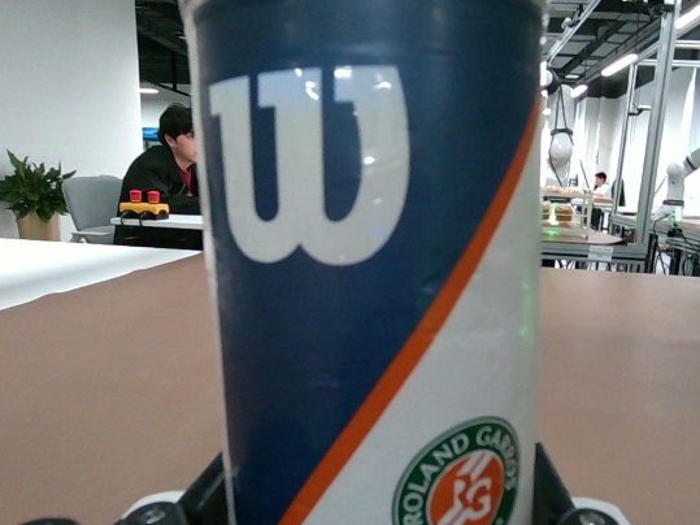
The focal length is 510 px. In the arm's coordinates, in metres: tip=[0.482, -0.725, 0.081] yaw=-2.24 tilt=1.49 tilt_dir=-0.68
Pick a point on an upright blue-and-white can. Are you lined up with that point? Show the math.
Upright blue-and-white can: at (375, 278)
Where the gripper would land, going straight down: below the image
Offset right in the image: about 0.000 m
Offset up in the image: about -0.071 m, ignoring height (the point only appears above the landing spot because of the viewpoint)
Image right, in the arm's axes = (cos(yaw), sin(yaw)) = (cos(-2.24), sin(-2.24)) = (-0.620, -0.784)
Image up, in the arm's axes = (-sin(yaw), cos(yaw)) = (0.784, -0.620)
Move = offset right * image right + offset up * image up = 0.000 * (-0.620, -0.784) + (-0.071) * (0.784, -0.620) = (-0.056, 0.044) m
New position = tip + move = (0.482, -0.725) + (-0.056, 0.044) = (0.426, -0.681) m
Distance to move = sqrt((-0.056)^2 + 0.044^2) = 0.071 m
Lined up (within 0.02 m)? 0.071 >= 0.02, so no
